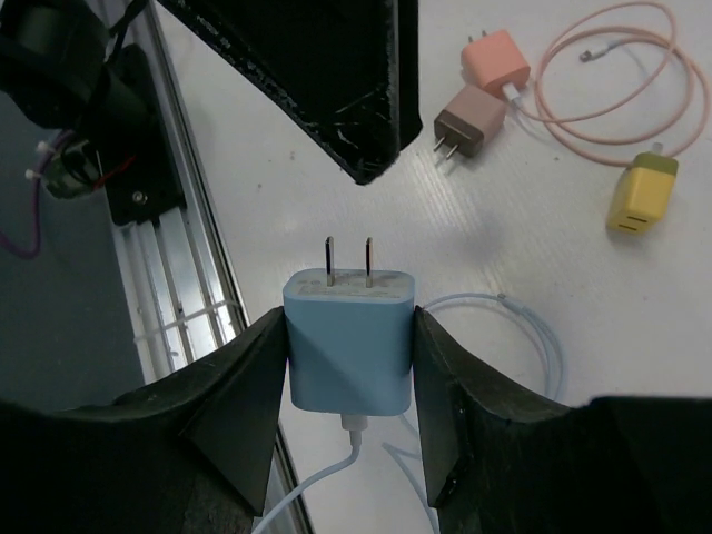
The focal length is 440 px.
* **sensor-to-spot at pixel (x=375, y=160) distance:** 11 cm
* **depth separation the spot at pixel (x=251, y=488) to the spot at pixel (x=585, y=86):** 26 cm
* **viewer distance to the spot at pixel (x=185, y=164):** 41 cm
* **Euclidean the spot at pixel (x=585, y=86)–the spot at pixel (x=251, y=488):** 39 cm
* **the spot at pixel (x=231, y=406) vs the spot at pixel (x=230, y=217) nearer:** The spot at pixel (x=231, y=406)
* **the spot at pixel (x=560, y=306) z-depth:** 32 cm
